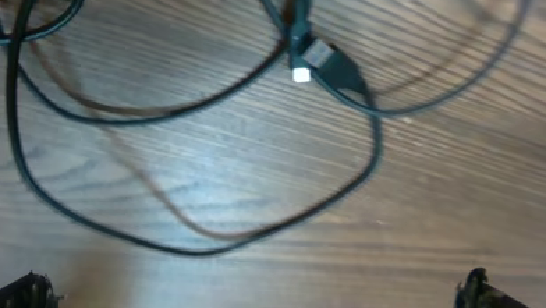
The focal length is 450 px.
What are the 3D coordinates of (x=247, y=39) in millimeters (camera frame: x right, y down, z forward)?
(-14, -61, 238)

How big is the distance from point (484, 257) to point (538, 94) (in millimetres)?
137

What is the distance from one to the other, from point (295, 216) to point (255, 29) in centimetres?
13.2

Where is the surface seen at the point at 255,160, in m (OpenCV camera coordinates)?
(-0.011, 0.004, 0.279)

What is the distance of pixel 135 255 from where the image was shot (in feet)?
1.014

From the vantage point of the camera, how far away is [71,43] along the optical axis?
0.746 ft

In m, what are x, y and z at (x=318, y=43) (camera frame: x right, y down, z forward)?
(0.023, -0.057, 0.234)

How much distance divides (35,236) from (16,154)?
65 millimetres

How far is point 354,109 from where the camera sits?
0.269 m

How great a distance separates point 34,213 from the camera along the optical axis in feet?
0.919

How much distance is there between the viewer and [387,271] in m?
0.348

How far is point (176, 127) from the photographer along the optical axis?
261 millimetres

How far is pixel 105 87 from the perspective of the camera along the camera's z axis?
0.242m

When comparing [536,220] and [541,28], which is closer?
[541,28]

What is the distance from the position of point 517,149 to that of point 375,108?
107mm

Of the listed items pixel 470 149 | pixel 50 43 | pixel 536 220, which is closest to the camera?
pixel 50 43

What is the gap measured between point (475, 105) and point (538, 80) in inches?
1.54

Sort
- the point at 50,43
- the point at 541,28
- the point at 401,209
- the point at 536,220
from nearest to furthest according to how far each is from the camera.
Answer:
1. the point at 50,43
2. the point at 541,28
3. the point at 401,209
4. the point at 536,220

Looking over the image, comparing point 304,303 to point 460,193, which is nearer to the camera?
point 460,193

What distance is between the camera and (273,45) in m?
0.242

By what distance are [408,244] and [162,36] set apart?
22.6 cm

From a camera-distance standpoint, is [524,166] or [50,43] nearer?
[50,43]

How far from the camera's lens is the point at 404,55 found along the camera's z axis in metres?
0.254
